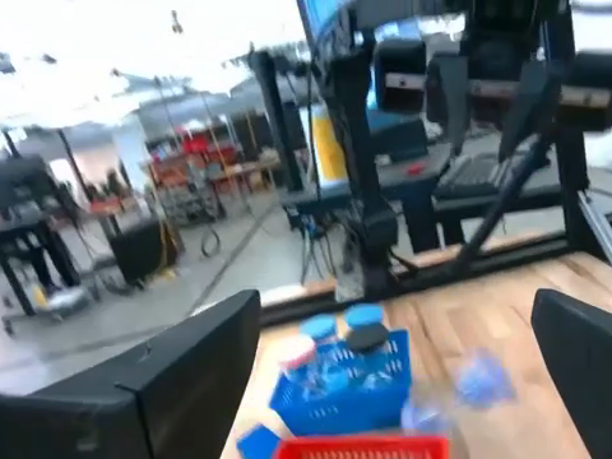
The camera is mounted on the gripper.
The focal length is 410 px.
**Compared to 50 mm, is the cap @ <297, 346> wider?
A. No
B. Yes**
A

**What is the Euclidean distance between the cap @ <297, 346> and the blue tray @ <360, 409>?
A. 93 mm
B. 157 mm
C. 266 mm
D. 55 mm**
A

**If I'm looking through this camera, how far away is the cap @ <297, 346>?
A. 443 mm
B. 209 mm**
A

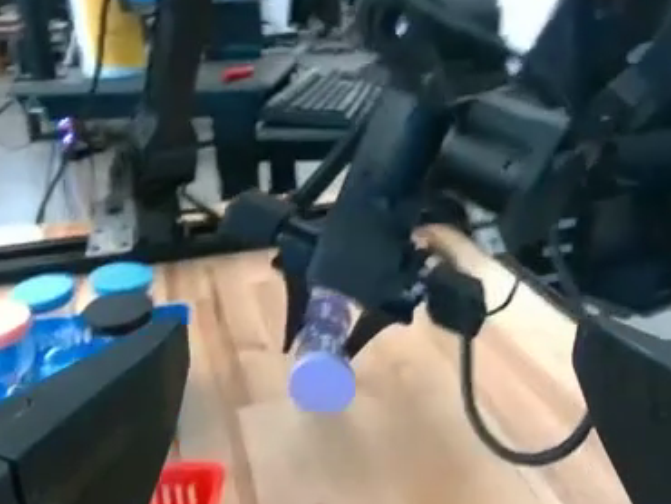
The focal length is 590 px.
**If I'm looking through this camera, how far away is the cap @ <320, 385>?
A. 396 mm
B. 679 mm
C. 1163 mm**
A

